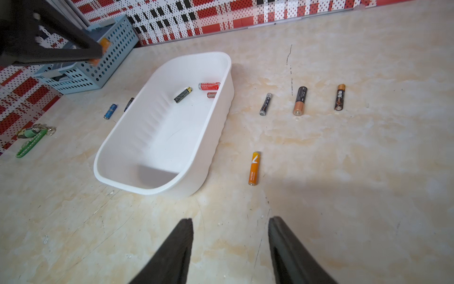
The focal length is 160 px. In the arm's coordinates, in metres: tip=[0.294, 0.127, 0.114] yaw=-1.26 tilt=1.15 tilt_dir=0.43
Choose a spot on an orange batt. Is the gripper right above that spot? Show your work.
Orange batt: at (255, 168)
Spot straight below the gripper: (254, 250)
Error right in the picture ≈ 0.011 m
Error up in the picture ≈ 0.087 m
Picture right, in the arm's axes = (cos(yaw), sin(yaw)) = (cos(-1.26), sin(-1.26)) = (0.306, -0.952)
Picture up, in the arm's axes = (-sin(yaw), cos(yaw)) = (0.952, 0.306)
Move = error right · picture right + error up · picture up = 0.011 · (0.306, -0.952) + 0.087 · (0.952, 0.306) = (0.086, 0.016) m
Goal = tip + move = (0.294, 0.127) + (0.086, 0.016) = (0.380, 0.143) m
Length of the move = √(0.086² + 0.016²) = 0.087 m
Lined up (within 0.02 m)? 0.087 ≥ 0.02, so no
